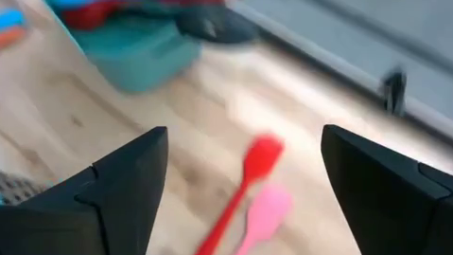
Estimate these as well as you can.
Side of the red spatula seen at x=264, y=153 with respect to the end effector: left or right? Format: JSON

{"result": "right"}

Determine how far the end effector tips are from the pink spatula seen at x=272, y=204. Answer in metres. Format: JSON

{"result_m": 0.298}

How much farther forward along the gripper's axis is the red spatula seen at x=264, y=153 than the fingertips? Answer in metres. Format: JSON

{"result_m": 0.256}

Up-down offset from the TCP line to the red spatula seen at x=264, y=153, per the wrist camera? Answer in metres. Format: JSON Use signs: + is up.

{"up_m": -0.168}

